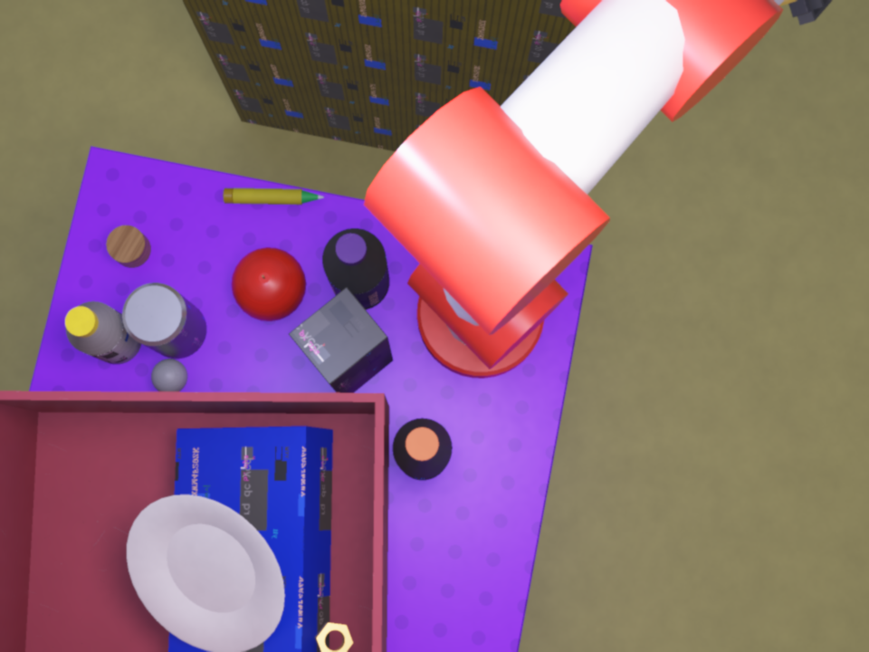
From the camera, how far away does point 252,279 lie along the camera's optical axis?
4.077 feet

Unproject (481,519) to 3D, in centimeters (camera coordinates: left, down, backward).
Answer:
(-5.2, 21.4, -128.1)

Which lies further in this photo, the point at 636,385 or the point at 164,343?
the point at 636,385

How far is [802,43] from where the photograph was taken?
217.5 cm

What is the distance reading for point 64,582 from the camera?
1264mm

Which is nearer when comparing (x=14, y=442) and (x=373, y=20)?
(x=14, y=442)

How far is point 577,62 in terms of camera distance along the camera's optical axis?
76.4 cm

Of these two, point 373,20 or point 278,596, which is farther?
point 373,20

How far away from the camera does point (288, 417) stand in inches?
50.87

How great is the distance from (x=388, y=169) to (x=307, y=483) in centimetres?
53.9

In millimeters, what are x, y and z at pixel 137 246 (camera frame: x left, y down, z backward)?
(331, -88, -1290)

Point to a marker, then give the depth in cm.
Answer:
(268,196), 131.4 cm

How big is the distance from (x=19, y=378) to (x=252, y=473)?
1041 millimetres

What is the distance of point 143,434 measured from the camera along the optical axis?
128.8cm

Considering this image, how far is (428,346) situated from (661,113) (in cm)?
106.2

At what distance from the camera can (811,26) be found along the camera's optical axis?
218.0 centimetres

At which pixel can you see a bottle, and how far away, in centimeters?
(357, 265), 116.1 centimeters

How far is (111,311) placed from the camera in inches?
47.56

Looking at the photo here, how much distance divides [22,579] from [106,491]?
0.410 feet
